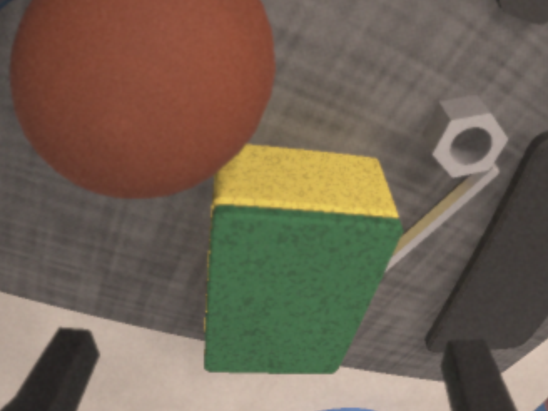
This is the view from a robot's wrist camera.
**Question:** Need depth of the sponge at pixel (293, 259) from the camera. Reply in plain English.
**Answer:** Around 6.1 inches.

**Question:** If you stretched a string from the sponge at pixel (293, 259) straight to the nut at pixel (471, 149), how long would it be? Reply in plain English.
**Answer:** I get 3.2 inches.

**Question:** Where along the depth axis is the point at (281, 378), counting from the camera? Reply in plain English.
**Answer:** Close to 11.3 inches.

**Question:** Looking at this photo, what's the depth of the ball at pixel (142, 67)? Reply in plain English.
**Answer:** The camera is 3.3 inches from the ball at pixel (142, 67).

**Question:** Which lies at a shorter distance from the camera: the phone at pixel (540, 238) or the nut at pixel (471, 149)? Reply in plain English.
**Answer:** It's the nut.

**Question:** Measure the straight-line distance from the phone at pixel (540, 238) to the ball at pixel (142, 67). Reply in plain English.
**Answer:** Approximately 7.7 inches.

